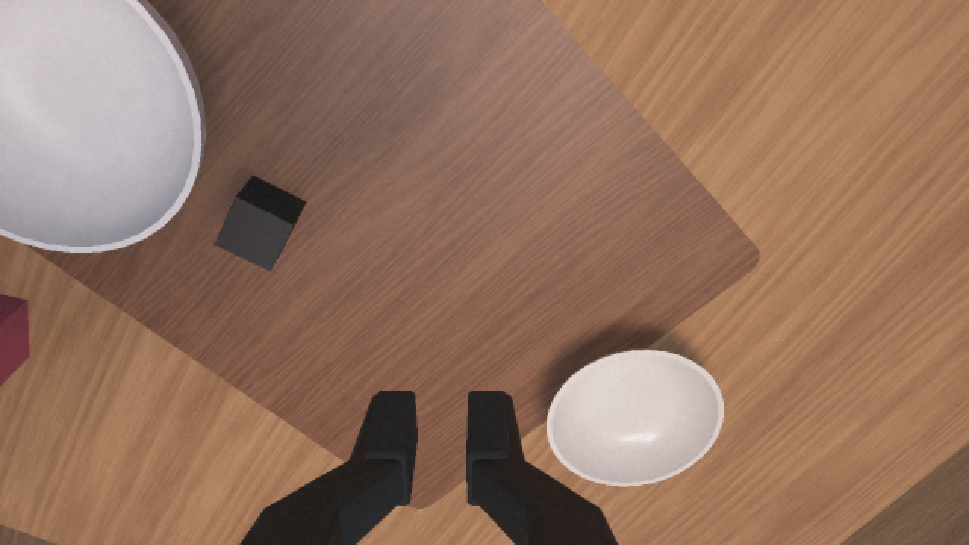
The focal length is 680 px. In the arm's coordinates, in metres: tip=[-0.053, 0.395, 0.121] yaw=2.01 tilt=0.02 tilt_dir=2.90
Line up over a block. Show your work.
Block: at (259, 223)
Spot straight below the gripper: (459, 154)
Offset right in the picture ≈ -0.093 m
Offset up in the picture ≈ -0.024 m
Picture right, in the arm's axes = (cos(yaw), sin(yaw)) = (cos(2.01), sin(2.01)) = (-0.425, 0.905)
Picture up, in the arm's axes = (-sin(yaw), cos(yaw)) = (-0.905, -0.425)
Move = offset right × picture right + offset up × picture up = -0.093 × (-0.425, 0.905) + (-0.024) × (-0.905, -0.425) = (0.061, -0.074) m
Target = tip + move = (-0.053, 0.395) + (0.061, -0.074) = (0.008, 0.321) m
Distance to move = √(0.061² + (-0.074)²) = 0.096 m
Lined up to begin with (within 0.02 m)? 0.096 ≥ 0.02, so no
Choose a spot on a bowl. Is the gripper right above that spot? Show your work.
Bowl: at (94, 123)
Spot straight below the gripper: (459, 154)
Offset right in the picture ≈ -0.170 m
Offset up in the picture ≈ 0.017 m
Picture right, in the arm's axes = (cos(yaw), sin(yaw)) = (cos(2.01), sin(2.01)) = (-0.425, 0.905)
Picture up, in the arm's axes = (-sin(yaw), cos(yaw)) = (-0.905, -0.425)
Move = offset right × picture right + offset up × picture up = -0.170 × (-0.425, 0.905) + 0.017 × (-0.905, -0.425) = (0.057, -0.161) m
Target = tip + move = (-0.053, 0.395) + (0.057, -0.161) = (0.004, 0.234) m
Distance to move = √(0.057² + (-0.161)²) = 0.171 m
Lined up (within 0.02 m)? 0.171 ≥ 0.02, so no
